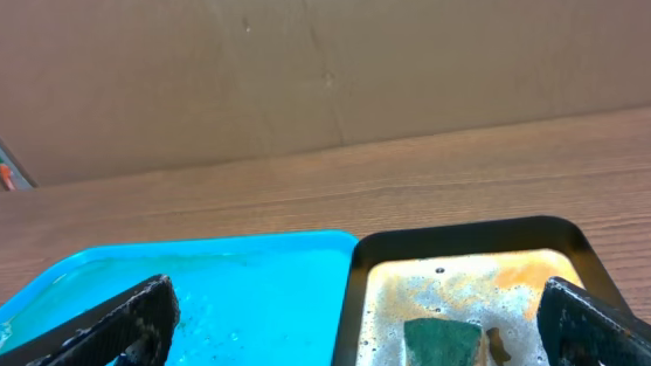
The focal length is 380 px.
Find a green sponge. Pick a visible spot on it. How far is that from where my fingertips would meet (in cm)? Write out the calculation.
Where the fingertips would meet: at (354, 296), depth ≈ 9.5 cm
Green sponge: at (443, 340), depth ≈ 25.0 cm
Ahead = object depth - fingertip depth = 25.0 - 9.5 = 15.5 cm
Right of the fingertips ≈ 5.9 cm
Down from the fingertips ≈ 8.7 cm
Total distance = √(ahead² + right² + down²) = √(15.5² + 5.9² + 8.7²) = 18.7 cm
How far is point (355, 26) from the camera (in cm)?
55.8
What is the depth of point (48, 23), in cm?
64.4
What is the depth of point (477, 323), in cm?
28.3
